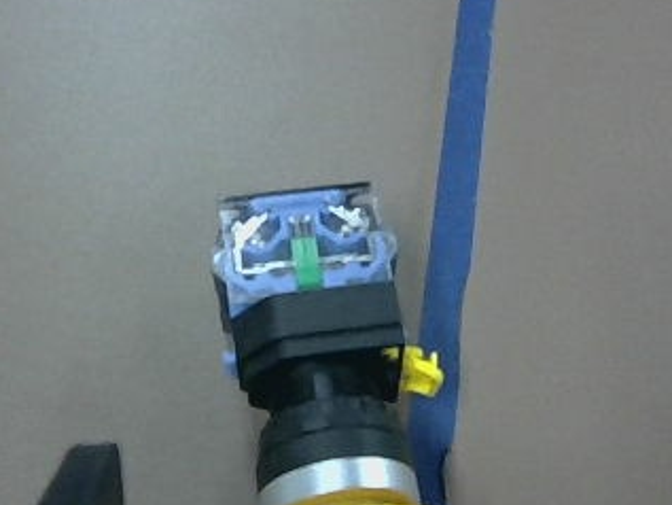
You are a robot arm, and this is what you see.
1. What depth does the camera see pixel [486, 264] at? [centimeters]
approximately 23.1 centimeters
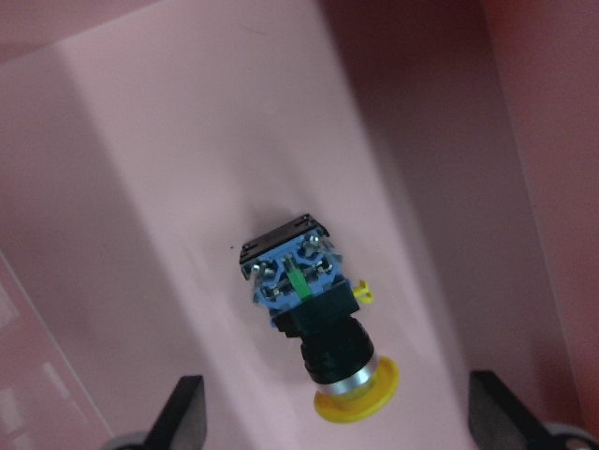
2. What depth does the camera see pixel [527, 383] at? [centimeters]
approximately 22.0 centimeters
